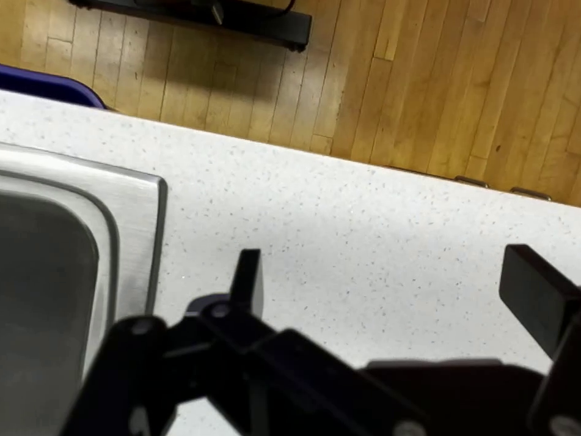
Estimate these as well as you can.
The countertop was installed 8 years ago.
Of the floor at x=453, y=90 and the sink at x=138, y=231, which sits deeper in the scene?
the floor

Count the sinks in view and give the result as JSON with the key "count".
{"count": 1}

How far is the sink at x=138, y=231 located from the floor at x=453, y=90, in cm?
approximately 111.4cm

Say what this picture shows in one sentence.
A black gripper is held over a speckled white countertop beside a metal sink, with a wooden floor beyond the counter's edge.

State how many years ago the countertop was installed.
The countertop was installed 8 years ago.

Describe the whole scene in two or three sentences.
The view looks down on a white, speckled countertop with a stainless steel sink at the left and a black gripper at the bottom. Past the counter's edge is a wooden plank floor, with a black object standing on it near the top and part of a dark blue or purple object at the left.

